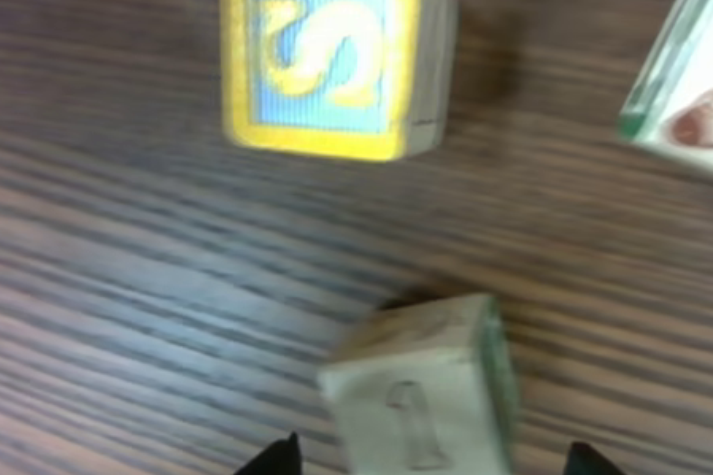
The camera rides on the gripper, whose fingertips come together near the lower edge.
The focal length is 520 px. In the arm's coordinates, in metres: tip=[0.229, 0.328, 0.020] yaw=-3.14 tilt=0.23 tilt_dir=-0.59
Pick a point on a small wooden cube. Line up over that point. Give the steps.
Small wooden cube: at (416, 380)
Where the gripper would land: (435, 452)
Offset right in the picture ~ -0.003 m
Offset up in the picture ~ 0.015 m
Picture right, in the arm's axes = (cos(yaw), sin(yaw)) = (cos(-3.14), sin(-3.14)) = (-1.000, -0.002)
Picture up, in the arm's axes = (-sin(yaw), cos(yaw)) = (0.002, -1.000)
Move = offset right * picture right + offset up * picture up = -0.003 * (-1.000, -0.002) + 0.015 * (0.002, -1.000) = (0.003, -0.015) m
Target = tip + move = (0.229, 0.328) + (0.003, -0.015) = (0.232, 0.313) m
Distance to move = sqrt(0.003**2 + (-0.015)**2) = 0.015 m
Lined up before moving (within 0.02 m)? 0.015 < 0.02, so yes
